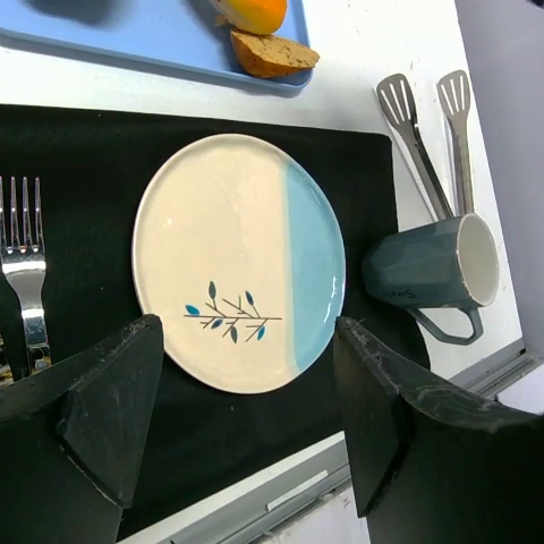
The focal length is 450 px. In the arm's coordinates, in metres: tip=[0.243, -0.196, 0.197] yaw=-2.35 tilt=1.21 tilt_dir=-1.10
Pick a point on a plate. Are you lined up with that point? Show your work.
Plate: pixel (237, 251)
Where the gripper would land if lowered vertically: (83, 345)
Offset right in the image: about 0.114 m
Offset up in the image: about 0.078 m
Image right, in the arm's axes = (cos(yaw), sin(yaw)) = (cos(-2.35), sin(-2.35)) = (-0.703, -0.711)
Image up, in the arm's axes = (-sin(yaw), cos(yaw)) = (0.711, -0.703)
Move = offset right * image right + offset up * image up = 0.114 * (-0.703, -0.711) + 0.078 * (0.711, -0.703) = (-0.025, -0.136) m
Target = tip + move = (0.243, -0.196) + (-0.025, -0.136) = (0.218, -0.332) m
Distance to move = sqrt((-0.025)^2 + (-0.136)^2) = 0.138 m
Lined up (within 0.02 m)? 0.138 >= 0.02, so no
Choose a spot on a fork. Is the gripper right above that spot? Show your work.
Fork: pixel (20, 261)
Where the gripper would land if lowered vertically: (83, 345)
Offset right in the image: about -0.041 m
Offset up in the image: about 0.048 m
Image right, in the arm's axes = (cos(yaw), sin(yaw)) = (cos(-2.35), sin(-2.35)) = (-0.703, -0.711)
Image up, in the arm's axes = (-sin(yaw), cos(yaw)) = (0.711, -0.703)
Move = offset right * image right + offset up * image up = -0.041 * (-0.703, -0.711) + 0.048 * (0.711, -0.703) = (0.063, -0.005) m
Target = tip + move = (0.243, -0.196) + (0.063, -0.005) = (0.306, -0.201) m
Distance to move = sqrt(0.063^2 + (-0.005)^2) = 0.063 m
Lined up (within 0.02 m)? 0.063 >= 0.02, so no
